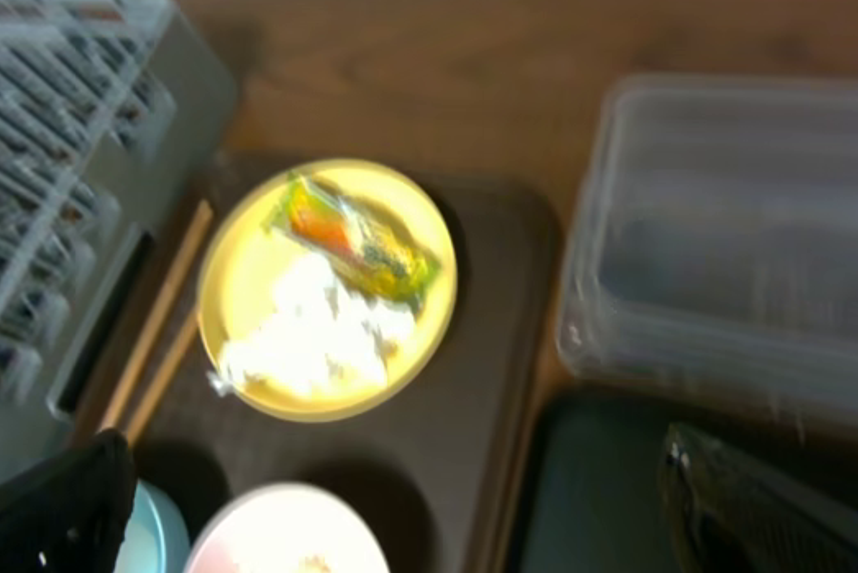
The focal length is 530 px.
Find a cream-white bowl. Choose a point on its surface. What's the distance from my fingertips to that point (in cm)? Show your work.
Where the fingertips would meet: pixel (384, 474), depth ≈ 9.5 cm
Cream-white bowl: pixel (286, 524), depth ≈ 29.9 cm
Forward = object depth - fingertip depth = 29.9 - 9.5 = 20.4 cm
Right of the fingertips ≈ -5.6 cm
Down from the fingertips ≈ 10.4 cm
Distance = √(forward² + right² + down²) = √(20.4² + (-5.6)² + 10.4²) = 23.6 cm
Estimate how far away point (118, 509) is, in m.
0.090
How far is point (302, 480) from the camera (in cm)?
33.7
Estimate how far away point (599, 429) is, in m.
0.308
